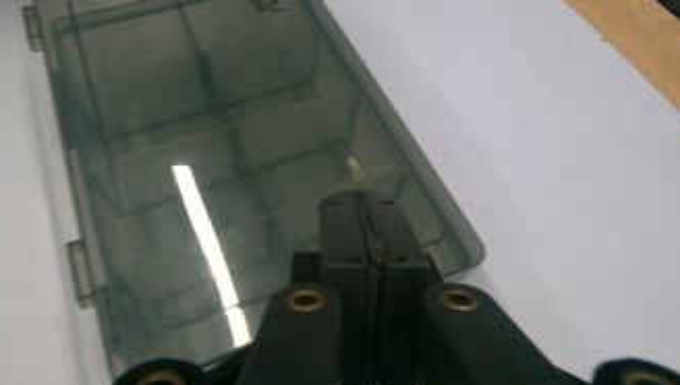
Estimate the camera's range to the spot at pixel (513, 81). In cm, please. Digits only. 28.5
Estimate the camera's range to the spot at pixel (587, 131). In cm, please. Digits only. 27.0
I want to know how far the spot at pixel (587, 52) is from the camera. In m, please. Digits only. 0.304
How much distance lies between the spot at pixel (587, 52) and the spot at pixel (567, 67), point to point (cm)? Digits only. 2.3
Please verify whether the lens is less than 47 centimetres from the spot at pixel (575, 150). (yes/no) Yes.
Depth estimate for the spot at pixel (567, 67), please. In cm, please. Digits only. 29.5
